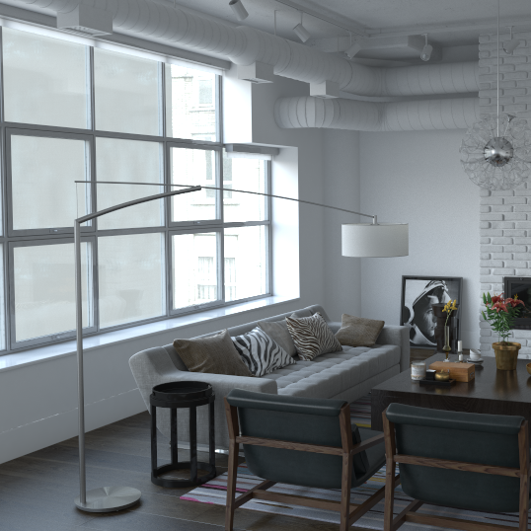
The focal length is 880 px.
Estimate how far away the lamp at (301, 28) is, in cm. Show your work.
Edge pixels: (299, 11), (308, 39)
Physical size ≈ 23.4 cm
Size in the image = √((308 - 299)² + (39 - 11)²) = 29 px
Distance from the camera = focal length × physical size / size in the image = 880 × 23.4 / 29 = 710.1 cm
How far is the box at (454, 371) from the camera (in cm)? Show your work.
Edge pixels: (427, 368), (474, 373)
Physical size ≈ 32.0 cm
Size in the image = √((474 - 427)² + (373 - 368)²) = 47 px
Distance from the camera = focal length × physical size / size in the image = 880 × 32.0 / 47 = 599.1 cm
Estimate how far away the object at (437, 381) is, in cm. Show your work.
Edge pixels: (418, 380), (454, 383)
Physical size ≈ 23.9 cm
Size in the image = √((454 - 418)² + (383 - 380)²) = 36 px
Distance from the camera = focal length × physical size / size in the image = 880 × 23.9 / 36 = 584.2 cm
